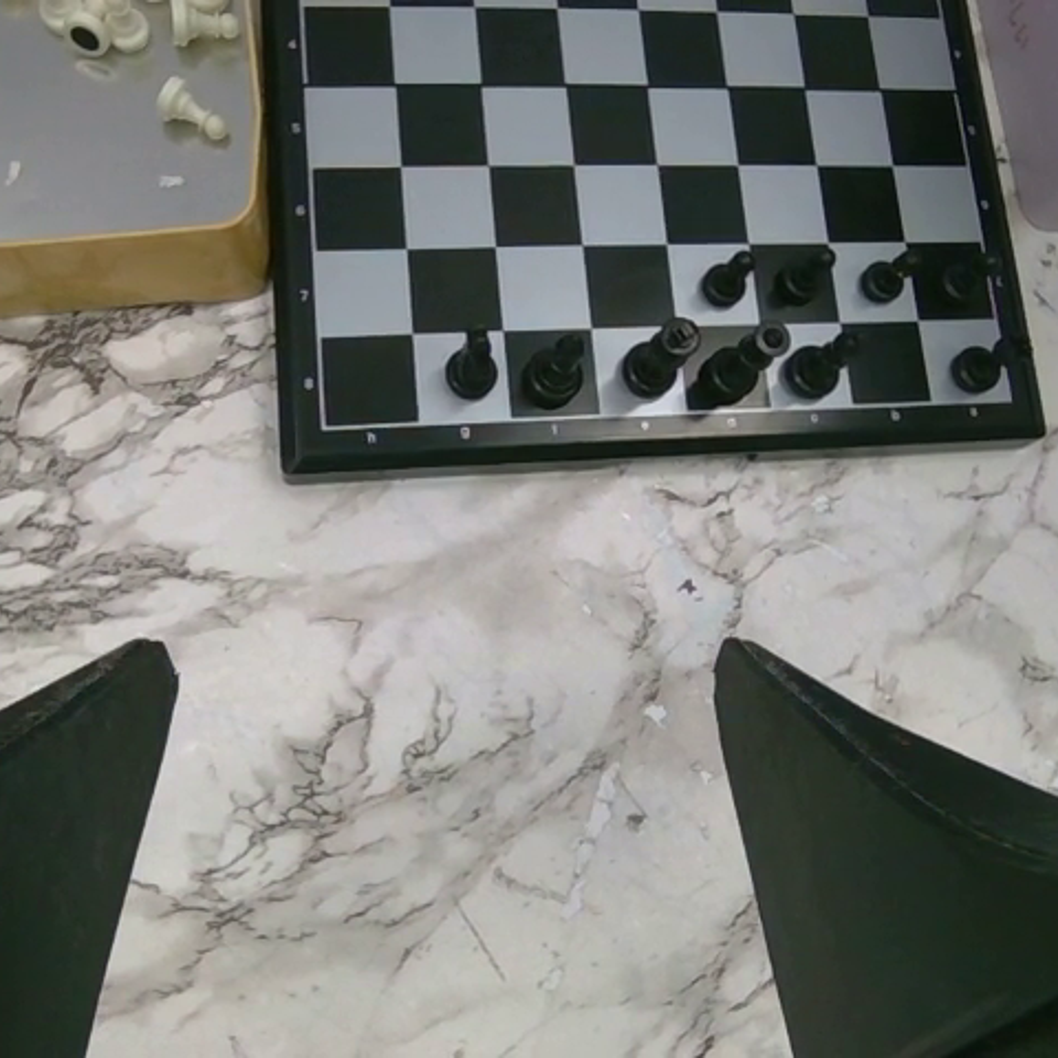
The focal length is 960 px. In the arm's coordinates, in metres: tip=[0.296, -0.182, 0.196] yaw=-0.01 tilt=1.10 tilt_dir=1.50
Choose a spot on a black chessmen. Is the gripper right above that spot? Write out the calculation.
Black chessmen: pixel (655, 358)
Where the gripper would land: (399, 712)
Gap right in the image ≈ 0.081 m
Gap up in the image ≈ 0.114 m
Image right, in the arm's axes = (cos(yaw), sin(yaw)) = (cos(-0.01), sin(-0.01)) = (1.000, -0.010)
Image up, in the arm's axes = (-sin(yaw), cos(yaw)) = (0.010, 1.000)
Move = gap right × image right + gap up × image up = 0.081 × (1.000, -0.010) + 0.114 × (0.010, 1.000) = (0.082, 0.113) m
Target = tip + move = (0.296, -0.182) + (0.082, 0.113) = (0.378, -0.069) m
Distance to move = √(0.082² + 0.113²) = 0.140 m
Lined up (within 0.02 m)? 0.140 ≥ 0.02, so no
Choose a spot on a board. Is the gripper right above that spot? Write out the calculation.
Board: pixel (545, 153)
Where the gripper would land: (399, 712)
Gap right in the image ≈ 0.049 m
Gap up in the image ≈ 0.200 m
Image right, in the arm's axes = (cos(yaw), sin(yaw)) = (cos(-0.01), sin(-0.01)) = (1.000, -0.010)
Image up, in the arm's axes = (-sin(yaw), cos(yaw)) = (0.010, 1.000)
Move = gap right × image right + gap up × image up = 0.049 × (1.000, -0.010) + 0.200 × (0.010, 1.000) = (0.051, 0.200) m
Target = tip + move = (0.296, -0.182) + (0.051, 0.200) = (0.347, 0.018) m
Distance to move = √(0.051² + 0.200²) = 0.206 m
Lined up (within 0.02 m)? 0.206 ≥ 0.02, so no
